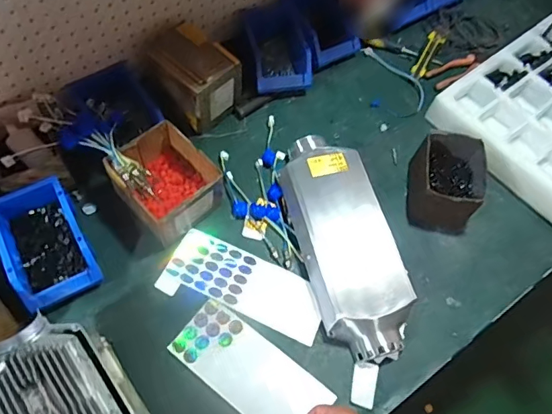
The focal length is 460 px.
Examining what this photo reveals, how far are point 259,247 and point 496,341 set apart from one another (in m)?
1.051

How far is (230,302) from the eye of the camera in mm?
749

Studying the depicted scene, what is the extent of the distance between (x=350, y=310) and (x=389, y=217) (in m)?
0.228

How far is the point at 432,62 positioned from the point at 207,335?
74.9cm

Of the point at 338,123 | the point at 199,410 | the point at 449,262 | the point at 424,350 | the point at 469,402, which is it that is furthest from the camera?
the point at 469,402

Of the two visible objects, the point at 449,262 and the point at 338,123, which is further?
the point at 338,123

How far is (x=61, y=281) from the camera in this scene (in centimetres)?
71.5

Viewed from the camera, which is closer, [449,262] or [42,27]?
[42,27]

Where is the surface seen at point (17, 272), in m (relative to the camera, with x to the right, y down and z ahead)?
(-0.387, 0.098, 0.687)

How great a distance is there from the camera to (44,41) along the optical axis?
0.733m

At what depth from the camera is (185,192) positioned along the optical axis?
0.809 meters

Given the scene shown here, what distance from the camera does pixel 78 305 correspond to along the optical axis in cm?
72.4

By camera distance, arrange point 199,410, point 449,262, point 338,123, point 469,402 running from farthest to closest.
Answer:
point 469,402 → point 338,123 → point 449,262 → point 199,410

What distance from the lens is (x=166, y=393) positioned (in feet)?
2.227

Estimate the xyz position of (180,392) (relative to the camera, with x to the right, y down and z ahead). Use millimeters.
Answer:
(-139, 272, 683)

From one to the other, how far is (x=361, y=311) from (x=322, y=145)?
318 mm

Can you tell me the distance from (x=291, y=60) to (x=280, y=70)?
3.3 centimetres

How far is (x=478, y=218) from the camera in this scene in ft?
2.836

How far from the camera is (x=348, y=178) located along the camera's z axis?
0.786 m

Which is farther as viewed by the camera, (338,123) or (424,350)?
(338,123)

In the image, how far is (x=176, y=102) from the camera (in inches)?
35.36

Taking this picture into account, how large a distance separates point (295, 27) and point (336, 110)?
18.8 centimetres

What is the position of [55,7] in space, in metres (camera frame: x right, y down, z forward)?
(-0.340, -0.307, 0.696)
